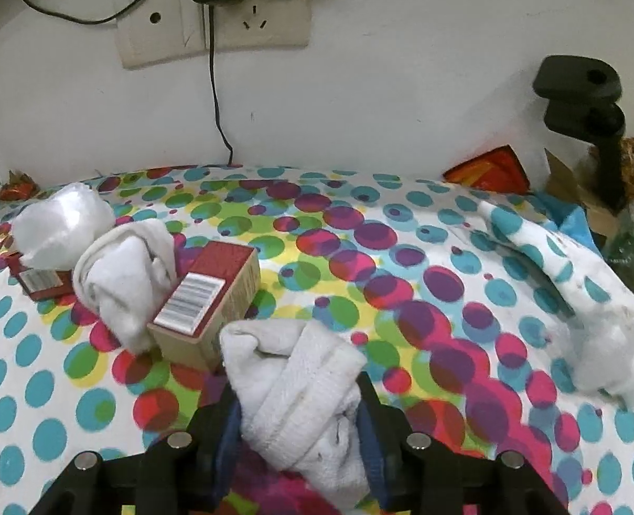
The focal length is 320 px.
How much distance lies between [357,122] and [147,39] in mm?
204

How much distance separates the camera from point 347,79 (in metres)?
0.241

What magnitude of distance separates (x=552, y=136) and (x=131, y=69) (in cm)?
40.9

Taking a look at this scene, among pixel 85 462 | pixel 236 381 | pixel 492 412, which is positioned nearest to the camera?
pixel 85 462

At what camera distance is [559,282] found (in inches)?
6.37

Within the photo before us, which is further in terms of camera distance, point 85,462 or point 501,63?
point 501,63

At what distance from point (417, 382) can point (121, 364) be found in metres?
0.148

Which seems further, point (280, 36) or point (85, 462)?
point (280, 36)

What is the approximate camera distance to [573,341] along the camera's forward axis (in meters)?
0.135

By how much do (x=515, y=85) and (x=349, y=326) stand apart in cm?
26.2

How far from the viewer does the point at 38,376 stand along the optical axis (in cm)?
12.2

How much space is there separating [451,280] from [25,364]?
0.271m

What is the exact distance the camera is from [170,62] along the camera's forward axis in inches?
8.93

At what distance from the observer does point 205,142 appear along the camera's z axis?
0.283 meters

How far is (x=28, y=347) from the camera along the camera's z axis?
0.135 m

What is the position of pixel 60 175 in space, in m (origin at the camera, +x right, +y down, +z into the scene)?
(-0.313, -0.113, 0.298)

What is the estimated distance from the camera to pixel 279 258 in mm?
199

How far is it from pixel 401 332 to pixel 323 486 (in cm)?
9.2

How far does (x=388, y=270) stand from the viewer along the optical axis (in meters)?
0.193

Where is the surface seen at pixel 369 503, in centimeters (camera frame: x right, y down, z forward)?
(2.2, 9.3, 9.5)

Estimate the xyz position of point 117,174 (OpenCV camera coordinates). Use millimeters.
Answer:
(-218, -98, 300)

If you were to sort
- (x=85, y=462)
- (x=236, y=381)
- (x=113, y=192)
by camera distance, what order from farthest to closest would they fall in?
(x=113, y=192) > (x=236, y=381) > (x=85, y=462)

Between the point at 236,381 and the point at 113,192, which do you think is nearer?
the point at 236,381
